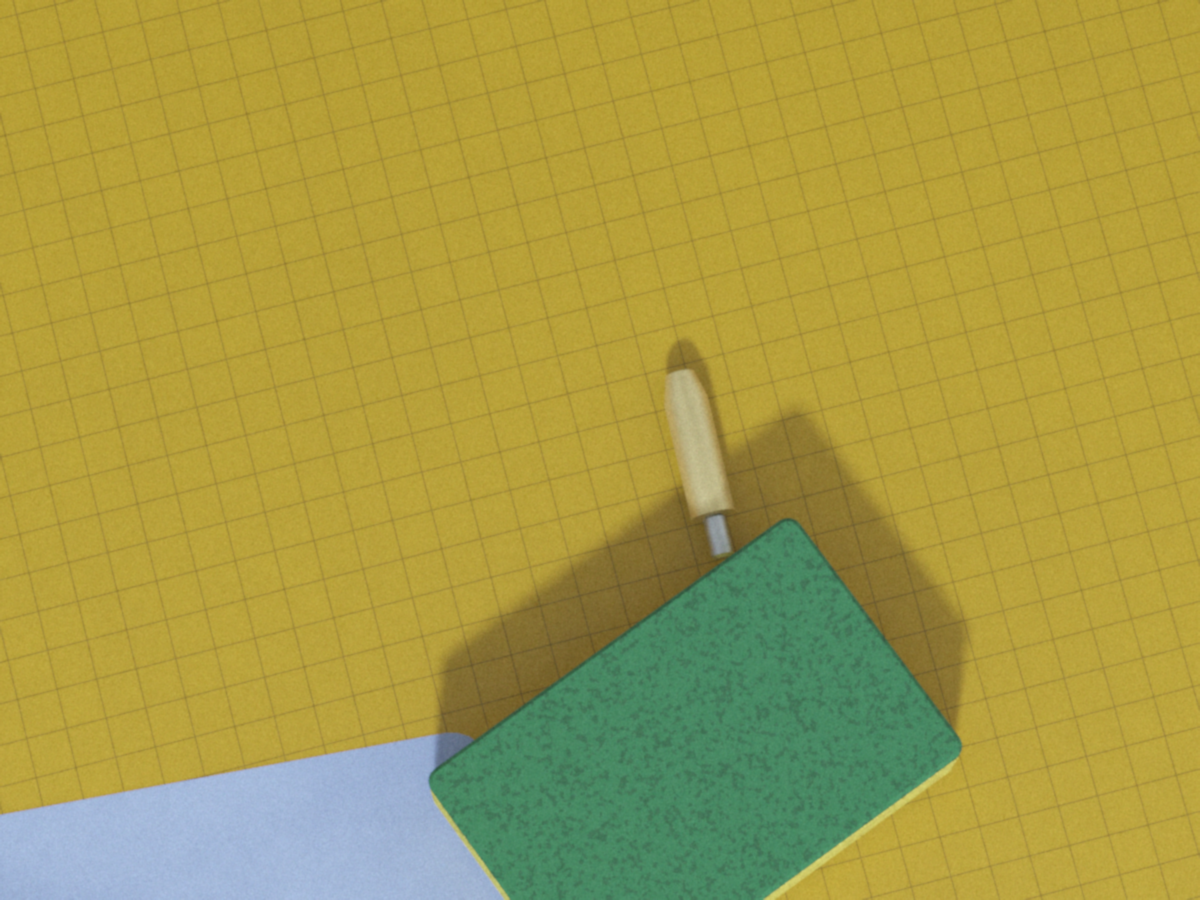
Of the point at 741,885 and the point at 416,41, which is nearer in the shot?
the point at 741,885

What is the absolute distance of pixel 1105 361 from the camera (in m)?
1.19

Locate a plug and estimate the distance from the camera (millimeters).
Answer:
(699, 458), 1173 millimeters

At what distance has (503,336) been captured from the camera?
3.904 feet

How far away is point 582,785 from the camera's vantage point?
113.6 centimetres

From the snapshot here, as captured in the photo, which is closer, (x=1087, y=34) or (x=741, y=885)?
(x=741, y=885)

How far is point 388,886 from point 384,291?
14.9cm

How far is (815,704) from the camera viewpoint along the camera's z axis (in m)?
1.14

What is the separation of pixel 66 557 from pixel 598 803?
150mm

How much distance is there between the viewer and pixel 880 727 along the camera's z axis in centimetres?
113.9

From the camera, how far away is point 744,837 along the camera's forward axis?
113.4cm

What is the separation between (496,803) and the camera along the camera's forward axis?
1.14m

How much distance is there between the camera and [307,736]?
46.07 inches

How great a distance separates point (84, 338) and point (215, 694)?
96 millimetres

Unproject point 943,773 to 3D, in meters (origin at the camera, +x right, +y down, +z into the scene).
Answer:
(0.084, 0.079, 1.158)

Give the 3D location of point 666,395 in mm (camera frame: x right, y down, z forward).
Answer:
(16, -14, 1179)

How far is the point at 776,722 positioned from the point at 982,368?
0.11 metres
